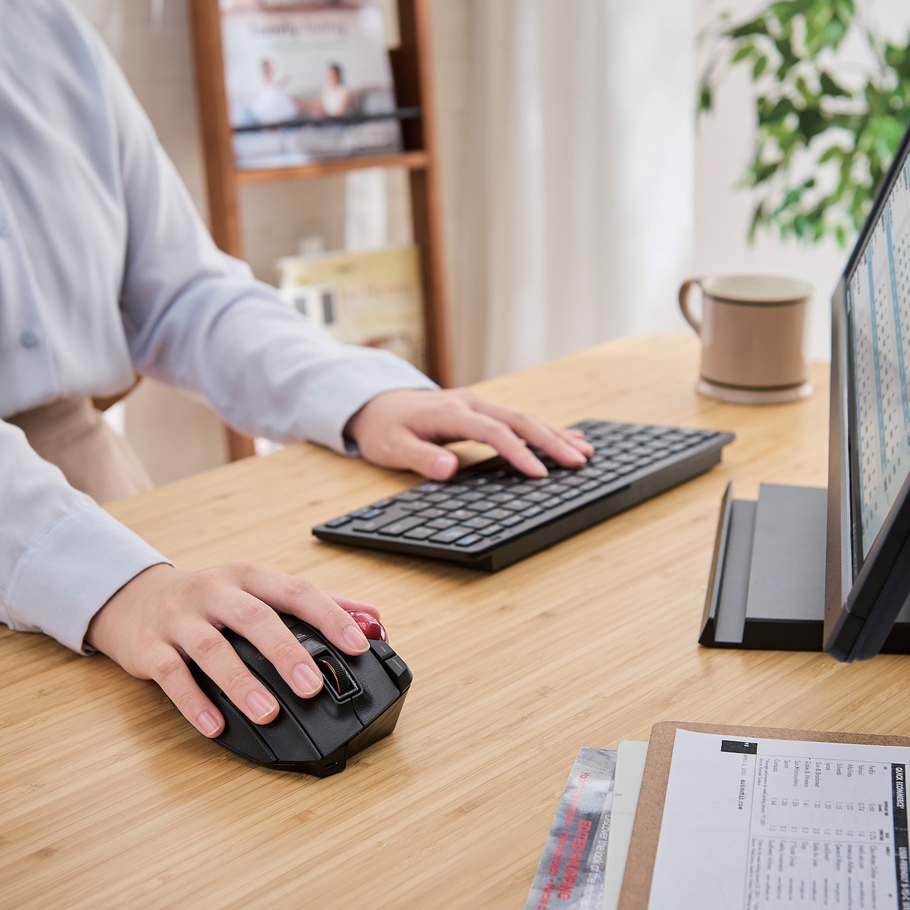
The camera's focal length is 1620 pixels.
Question: Quick one: the black keyboard located at 528,504 or the black trackball mouse located at 320,715, which is farther out from the camera?
Answer: the black keyboard

Question: Tell me the distance from the camera to the beige ceramic mug located at 751,337. (Unit: centimetres)
Answer: 125.3 centimeters

Question: What's the distance from my viewpoint to the point at 176,596? (Unit: centimetres)
Answer: 88.8 centimeters

Question: which one is more distant the point at 803,718 or the point at 673,525
Answer: the point at 673,525

